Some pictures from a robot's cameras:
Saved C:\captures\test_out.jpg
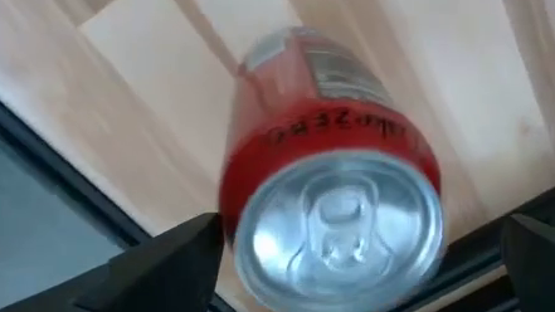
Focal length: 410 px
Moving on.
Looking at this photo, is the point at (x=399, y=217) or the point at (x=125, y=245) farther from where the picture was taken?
The point at (x=125, y=245)

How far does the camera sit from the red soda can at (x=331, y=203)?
10 cm

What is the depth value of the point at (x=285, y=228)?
10 cm

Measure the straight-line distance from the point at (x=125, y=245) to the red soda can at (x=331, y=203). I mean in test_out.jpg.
20 cm

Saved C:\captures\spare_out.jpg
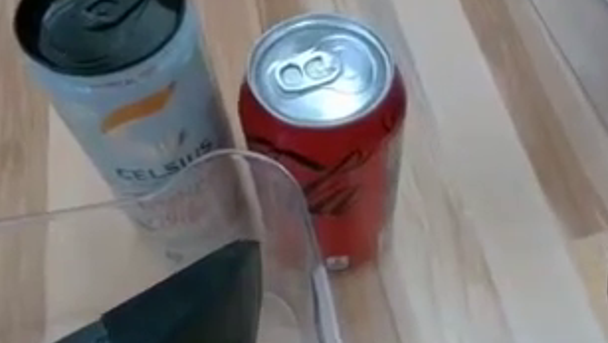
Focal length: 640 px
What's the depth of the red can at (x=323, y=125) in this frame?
23 cm

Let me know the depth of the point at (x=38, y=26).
22 cm

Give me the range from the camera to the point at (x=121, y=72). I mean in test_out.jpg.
21 cm

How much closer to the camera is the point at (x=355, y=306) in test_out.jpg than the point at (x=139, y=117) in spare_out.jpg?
11 cm

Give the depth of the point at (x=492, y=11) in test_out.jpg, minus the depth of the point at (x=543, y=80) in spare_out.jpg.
-19 cm

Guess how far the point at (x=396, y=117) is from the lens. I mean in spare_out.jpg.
24 cm

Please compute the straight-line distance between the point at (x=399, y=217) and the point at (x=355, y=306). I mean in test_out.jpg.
3 cm

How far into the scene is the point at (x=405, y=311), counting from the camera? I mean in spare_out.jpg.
32 cm

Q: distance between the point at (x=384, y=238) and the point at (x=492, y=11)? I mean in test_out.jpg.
15 cm

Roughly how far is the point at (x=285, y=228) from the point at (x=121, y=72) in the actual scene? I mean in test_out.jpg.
14 cm

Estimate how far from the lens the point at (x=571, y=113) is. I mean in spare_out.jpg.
37 cm

